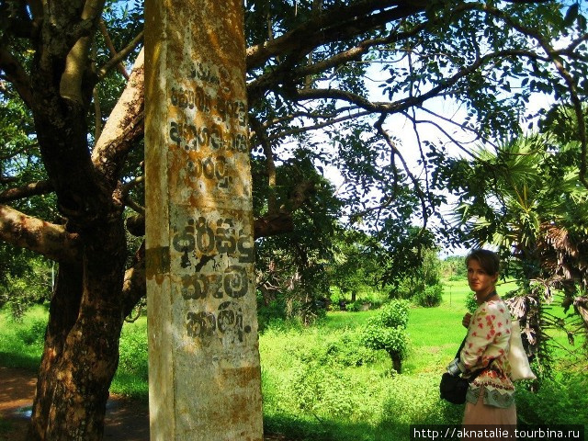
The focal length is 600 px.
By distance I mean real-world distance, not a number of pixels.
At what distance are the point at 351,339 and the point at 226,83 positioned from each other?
17.2m

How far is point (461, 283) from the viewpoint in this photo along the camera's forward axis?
55531 mm

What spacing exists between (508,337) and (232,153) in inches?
64.0

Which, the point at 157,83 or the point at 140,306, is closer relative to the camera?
the point at 157,83

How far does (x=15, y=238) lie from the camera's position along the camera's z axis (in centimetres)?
466

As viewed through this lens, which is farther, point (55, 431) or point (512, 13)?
point (512, 13)

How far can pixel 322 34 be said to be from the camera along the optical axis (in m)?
5.02

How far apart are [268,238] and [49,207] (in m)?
3.65

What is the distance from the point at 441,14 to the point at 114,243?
340cm

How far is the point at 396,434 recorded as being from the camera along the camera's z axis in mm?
8797

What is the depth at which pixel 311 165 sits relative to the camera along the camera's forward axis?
7234mm

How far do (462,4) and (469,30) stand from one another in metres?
1.78

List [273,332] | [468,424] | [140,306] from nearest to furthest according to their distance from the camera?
[468,424] → [140,306] → [273,332]

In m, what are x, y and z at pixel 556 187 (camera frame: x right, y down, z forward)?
(3.86, -0.48, 8.76)

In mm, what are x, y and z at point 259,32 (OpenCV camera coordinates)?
(-349, -1905, 6035)

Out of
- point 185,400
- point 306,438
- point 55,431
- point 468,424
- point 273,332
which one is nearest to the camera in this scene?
point 185,400

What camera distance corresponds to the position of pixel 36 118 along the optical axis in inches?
134

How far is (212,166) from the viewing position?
2789 millimetres

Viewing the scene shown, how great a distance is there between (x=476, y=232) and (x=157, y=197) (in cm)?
598

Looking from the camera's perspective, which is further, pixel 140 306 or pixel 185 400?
pixel 140 306

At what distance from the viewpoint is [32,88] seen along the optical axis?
323 centimetres

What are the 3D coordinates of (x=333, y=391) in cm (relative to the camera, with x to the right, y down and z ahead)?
(76, 334, 1162)

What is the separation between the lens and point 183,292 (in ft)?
8.44
